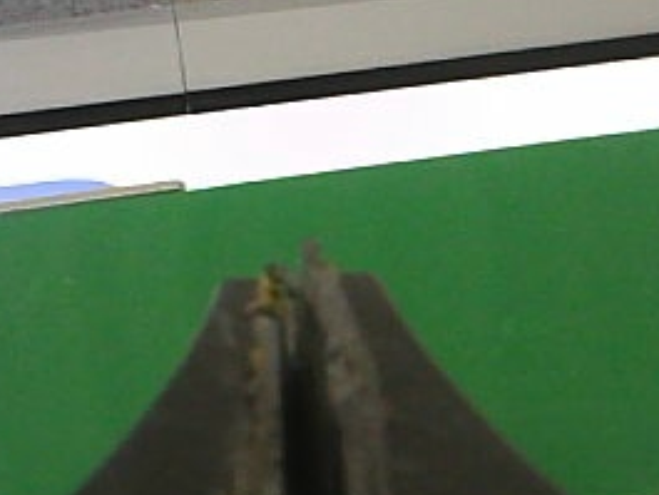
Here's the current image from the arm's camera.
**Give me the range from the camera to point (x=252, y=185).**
37.8 centimetres

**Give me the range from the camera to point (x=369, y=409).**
9.1 centimetres

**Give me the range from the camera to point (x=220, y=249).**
35.3 centimetres

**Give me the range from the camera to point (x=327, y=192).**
37.2 centimetres

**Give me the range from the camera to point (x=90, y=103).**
57.3 centimetres

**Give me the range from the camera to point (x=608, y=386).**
29.2 centimetres

